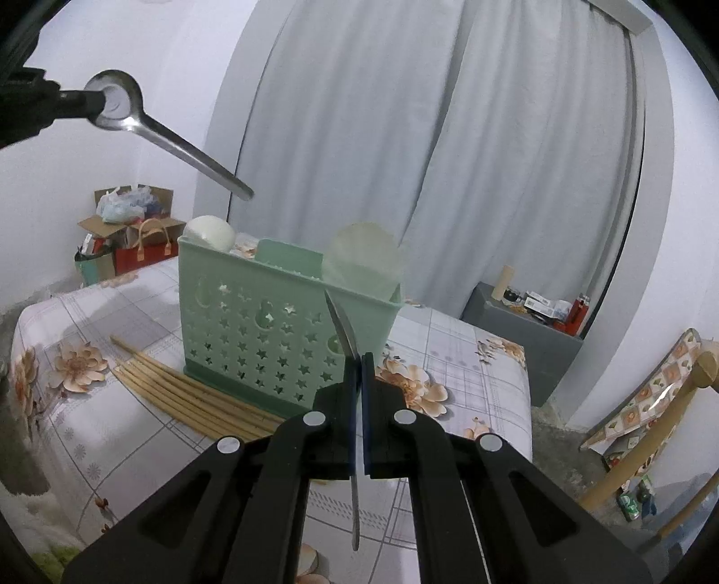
less depth (the point at [507, 141] vs the point at [141, 442]): the point at [141, 442]
grey cabinet in view: true
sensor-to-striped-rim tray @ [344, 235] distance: not visible
distance between the point at [214, 112] and the point at [175, 291]: 43 inches
depth reading for the green perforated plastic caddy: 8 inches
